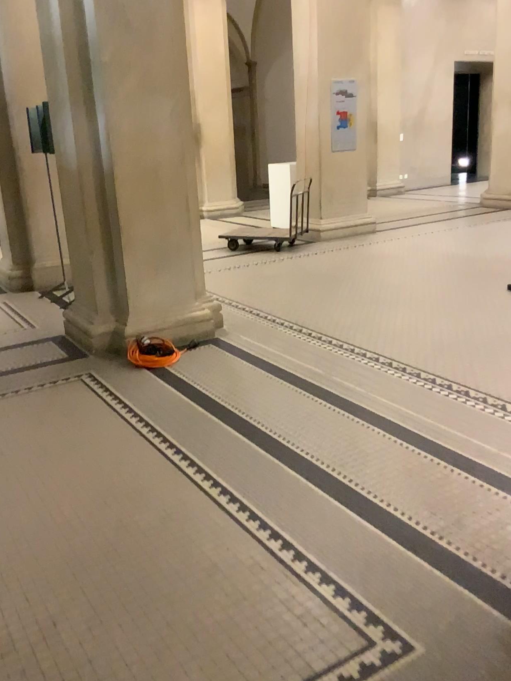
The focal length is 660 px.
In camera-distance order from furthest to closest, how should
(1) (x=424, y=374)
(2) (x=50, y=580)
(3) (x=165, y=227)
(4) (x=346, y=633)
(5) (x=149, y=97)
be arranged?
(3) (x=165, y=227) → (5) (x=149, y=97) → (1) (x=424, y=374) → (2) (x=50, y=580) → (4) (x=346, y=633)

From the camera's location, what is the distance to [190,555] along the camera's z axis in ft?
8.28

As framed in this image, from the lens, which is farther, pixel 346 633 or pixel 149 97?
pixel 149 97

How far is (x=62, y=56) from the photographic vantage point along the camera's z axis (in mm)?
4350

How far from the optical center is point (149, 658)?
80.8 inches

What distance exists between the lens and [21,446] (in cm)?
348

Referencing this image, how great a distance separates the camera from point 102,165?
455 centimetres

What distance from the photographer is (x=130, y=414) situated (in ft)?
12.5

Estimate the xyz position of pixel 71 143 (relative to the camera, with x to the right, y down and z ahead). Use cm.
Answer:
(-128, -137, 457)

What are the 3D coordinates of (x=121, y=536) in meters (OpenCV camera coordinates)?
(-0.53, 0.77, 2.66)

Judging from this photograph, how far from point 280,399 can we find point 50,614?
76.9 inches

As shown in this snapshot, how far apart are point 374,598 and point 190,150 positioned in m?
3.53

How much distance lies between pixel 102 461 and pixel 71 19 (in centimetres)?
295

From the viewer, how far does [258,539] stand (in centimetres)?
259

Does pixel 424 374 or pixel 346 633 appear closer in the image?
pixel 346 633

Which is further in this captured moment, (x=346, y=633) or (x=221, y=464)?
(x=221, y=464)

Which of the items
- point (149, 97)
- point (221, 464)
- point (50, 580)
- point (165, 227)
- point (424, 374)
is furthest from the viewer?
point (165, 227)

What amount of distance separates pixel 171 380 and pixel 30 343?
1.34 m

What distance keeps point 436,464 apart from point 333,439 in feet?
1.77

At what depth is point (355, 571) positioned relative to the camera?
2373 mm

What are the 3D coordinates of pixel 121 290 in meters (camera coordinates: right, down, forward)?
(-0.96, -0.36, 4.74)

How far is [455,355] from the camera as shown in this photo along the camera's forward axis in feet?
14.4

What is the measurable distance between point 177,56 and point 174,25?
20 centimetres
